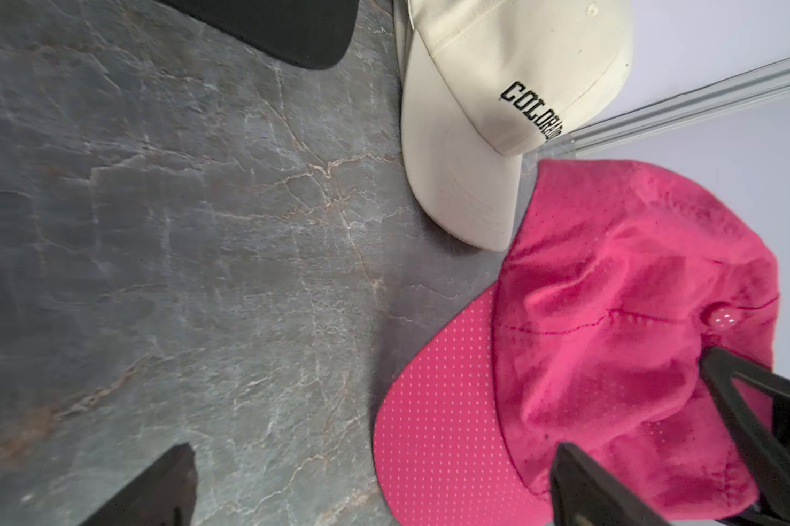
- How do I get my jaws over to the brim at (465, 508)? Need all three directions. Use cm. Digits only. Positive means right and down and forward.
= (+5.2, +10.3, +5.0)
